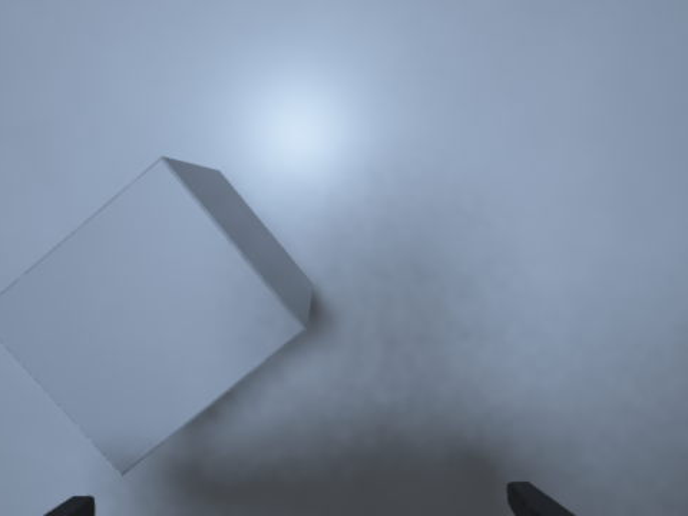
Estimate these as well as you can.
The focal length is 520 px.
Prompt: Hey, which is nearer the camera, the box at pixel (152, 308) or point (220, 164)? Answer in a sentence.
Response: That's the box at pixel (152, 308).

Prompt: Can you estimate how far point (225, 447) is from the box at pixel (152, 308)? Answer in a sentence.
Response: That's roughly 11.1 cm.

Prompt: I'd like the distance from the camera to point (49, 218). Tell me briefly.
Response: Roughly 21.6 cm from the viewpoint.

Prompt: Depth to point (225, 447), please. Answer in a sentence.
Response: It's roughly 23.0 cm from the lens.

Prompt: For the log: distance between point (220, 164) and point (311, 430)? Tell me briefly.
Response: Just about 12.3 cm.

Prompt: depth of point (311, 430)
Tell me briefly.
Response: Looks like 23.0 cm.

